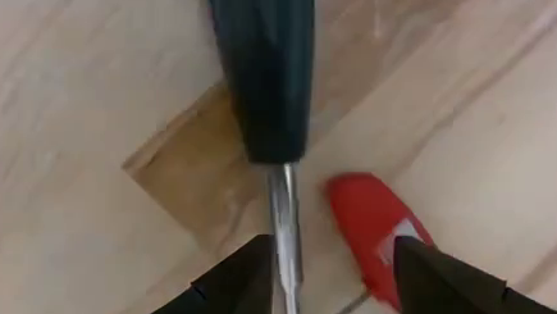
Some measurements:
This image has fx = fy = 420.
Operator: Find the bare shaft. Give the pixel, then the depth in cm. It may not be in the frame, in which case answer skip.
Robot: 286,235, 14 cm
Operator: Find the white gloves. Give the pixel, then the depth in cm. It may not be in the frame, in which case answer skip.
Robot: skip
